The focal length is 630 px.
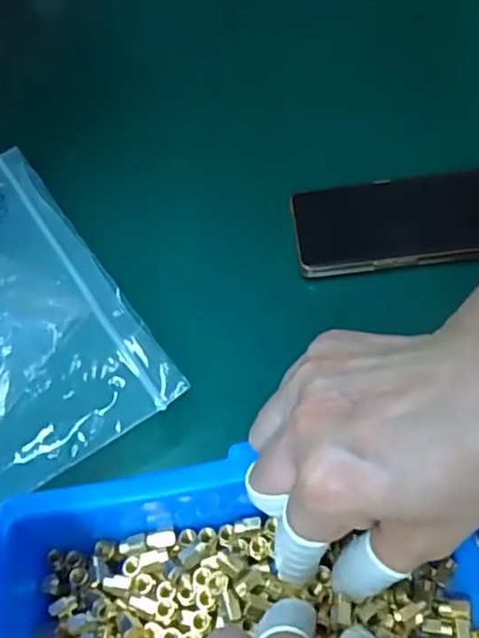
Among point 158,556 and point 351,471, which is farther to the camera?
point 158,556

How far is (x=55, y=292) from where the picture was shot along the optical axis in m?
0.384

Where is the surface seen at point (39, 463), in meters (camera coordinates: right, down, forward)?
(-0.094, 0.067, 0.303)

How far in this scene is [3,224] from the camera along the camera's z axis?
43.7 cm

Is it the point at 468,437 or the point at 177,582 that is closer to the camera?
the point at 468,437

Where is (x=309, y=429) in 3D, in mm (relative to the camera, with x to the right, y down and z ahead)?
(23, 37, 214)

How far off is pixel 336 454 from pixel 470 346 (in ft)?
0.192

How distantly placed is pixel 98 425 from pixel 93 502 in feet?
0.172

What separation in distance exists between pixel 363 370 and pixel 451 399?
3.1 centimetres

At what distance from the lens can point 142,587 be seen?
27.1cm

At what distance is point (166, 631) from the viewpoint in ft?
0.843

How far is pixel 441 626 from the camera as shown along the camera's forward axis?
0.817 ft

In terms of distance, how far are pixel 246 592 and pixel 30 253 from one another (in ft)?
0.851

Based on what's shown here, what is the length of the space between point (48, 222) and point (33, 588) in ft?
0.772

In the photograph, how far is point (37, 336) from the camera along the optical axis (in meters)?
0.369

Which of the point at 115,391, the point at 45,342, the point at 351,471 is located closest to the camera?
the point at 351,471

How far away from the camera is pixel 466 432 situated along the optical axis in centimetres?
20.3

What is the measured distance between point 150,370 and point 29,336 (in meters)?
0.088

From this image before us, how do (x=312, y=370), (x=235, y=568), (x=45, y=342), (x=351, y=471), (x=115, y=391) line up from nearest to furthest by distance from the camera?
(x=351, y=471) < (x=312, y=370) < (x=235, y=568) < (x=115, y=391) < (x=45, y=342)

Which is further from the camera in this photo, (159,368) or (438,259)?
(438,259)

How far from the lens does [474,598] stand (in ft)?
0.841

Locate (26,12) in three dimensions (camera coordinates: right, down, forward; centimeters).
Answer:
(-25.5, -36.6, 73.9)

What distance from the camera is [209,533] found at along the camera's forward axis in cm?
28.2
